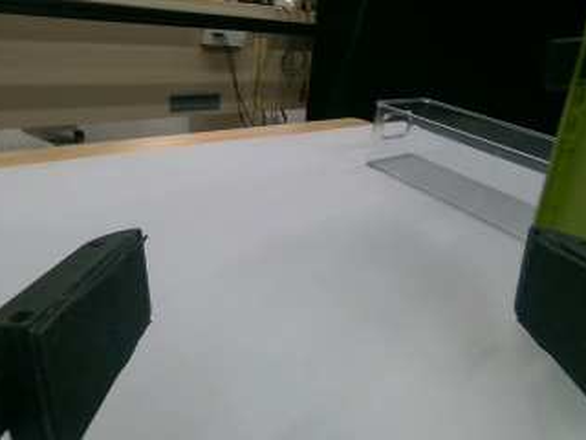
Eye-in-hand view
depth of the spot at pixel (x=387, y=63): 132.3 cm
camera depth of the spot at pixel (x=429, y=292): 26.9 cm
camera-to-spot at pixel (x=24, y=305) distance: 6.0 cm
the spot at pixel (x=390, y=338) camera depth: 22.7 cm
